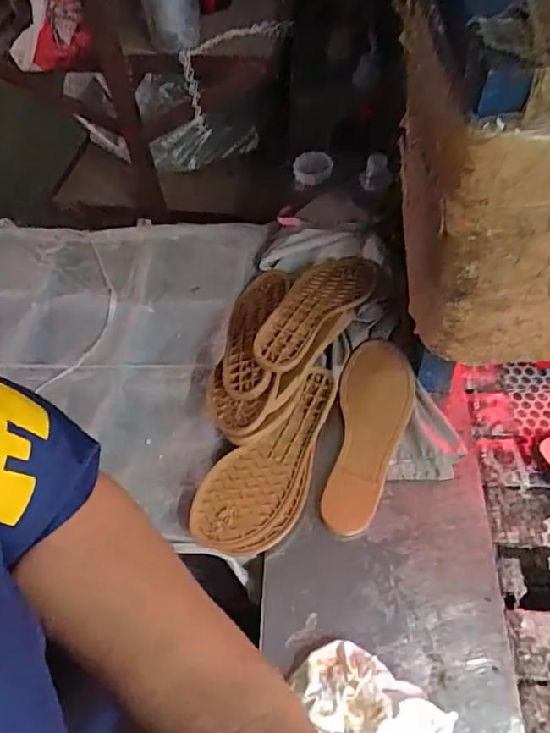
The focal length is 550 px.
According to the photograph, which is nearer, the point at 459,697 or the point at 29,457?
the point at 29,457

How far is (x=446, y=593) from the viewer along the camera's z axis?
54.8 centimetres

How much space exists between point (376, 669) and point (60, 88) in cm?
97.8

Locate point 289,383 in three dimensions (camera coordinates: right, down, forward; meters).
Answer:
(0.017, 0.019, 0.629)

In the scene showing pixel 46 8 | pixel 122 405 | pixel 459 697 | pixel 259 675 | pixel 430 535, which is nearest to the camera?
pixel 259 675

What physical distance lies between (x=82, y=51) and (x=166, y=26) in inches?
5.58

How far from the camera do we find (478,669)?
51.2 centimetres

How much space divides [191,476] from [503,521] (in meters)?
0.351

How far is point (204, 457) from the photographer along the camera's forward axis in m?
0.648

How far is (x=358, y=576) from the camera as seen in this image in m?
0.564

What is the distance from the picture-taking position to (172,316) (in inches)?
31.61

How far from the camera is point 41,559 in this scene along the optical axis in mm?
289

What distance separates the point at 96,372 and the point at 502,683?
0.580 m

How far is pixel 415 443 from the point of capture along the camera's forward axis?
2.065 feet

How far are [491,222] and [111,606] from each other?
384mm

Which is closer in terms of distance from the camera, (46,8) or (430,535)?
(430,535)

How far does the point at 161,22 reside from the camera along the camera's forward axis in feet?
2.928

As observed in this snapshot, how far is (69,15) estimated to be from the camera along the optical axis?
79.3 centimetres

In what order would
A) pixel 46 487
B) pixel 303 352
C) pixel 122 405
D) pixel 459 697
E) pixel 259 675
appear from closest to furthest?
pixel 259 675 < pixel 46 487 < pixel 459 697 < pixel 303 352 < pixel 122 405

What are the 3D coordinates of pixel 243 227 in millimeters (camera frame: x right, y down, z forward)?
(-50, -219, 869)

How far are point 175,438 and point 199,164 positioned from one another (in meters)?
0.696

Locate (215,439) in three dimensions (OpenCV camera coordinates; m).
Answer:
(-0.071, 0.087, 0.658)

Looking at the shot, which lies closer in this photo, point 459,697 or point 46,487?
point 46,487
